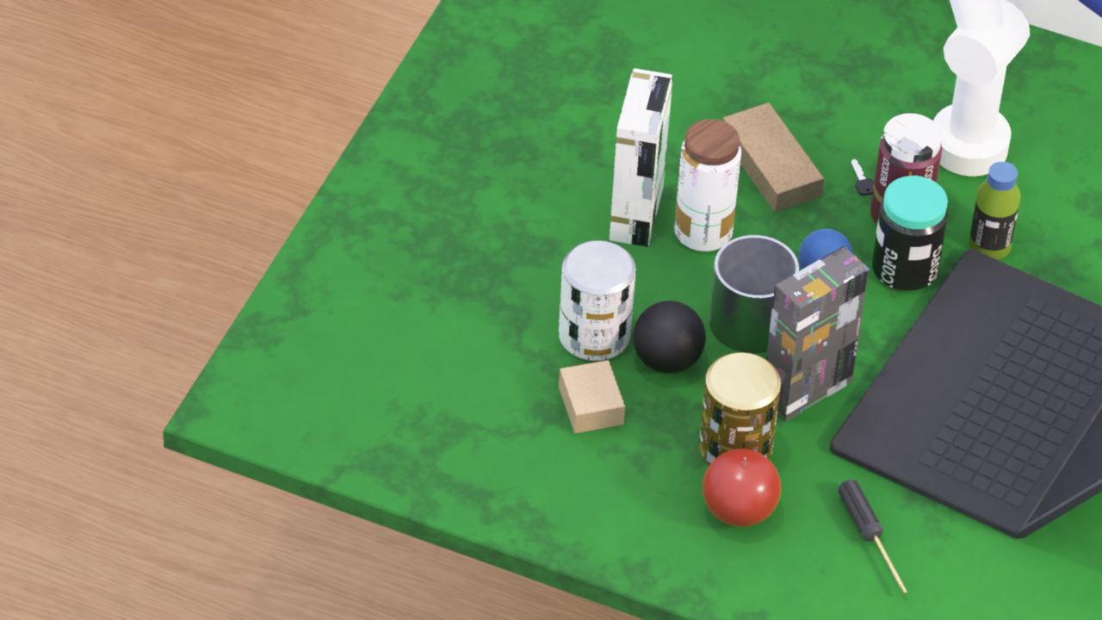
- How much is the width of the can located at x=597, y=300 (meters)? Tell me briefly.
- Around 0.07m, I'd say.
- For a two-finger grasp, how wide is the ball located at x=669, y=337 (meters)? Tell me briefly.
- About 0.07m.
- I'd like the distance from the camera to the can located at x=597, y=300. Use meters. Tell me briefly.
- Looks like 3.83m.
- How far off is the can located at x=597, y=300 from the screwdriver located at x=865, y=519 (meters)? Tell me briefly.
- About 0.35m, straight-line.
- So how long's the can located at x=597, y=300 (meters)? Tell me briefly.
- Probably 0.13m.
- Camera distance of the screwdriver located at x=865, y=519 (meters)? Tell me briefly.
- Somewhere near 3.75m.
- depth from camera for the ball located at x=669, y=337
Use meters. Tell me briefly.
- 3.84m from the camera.
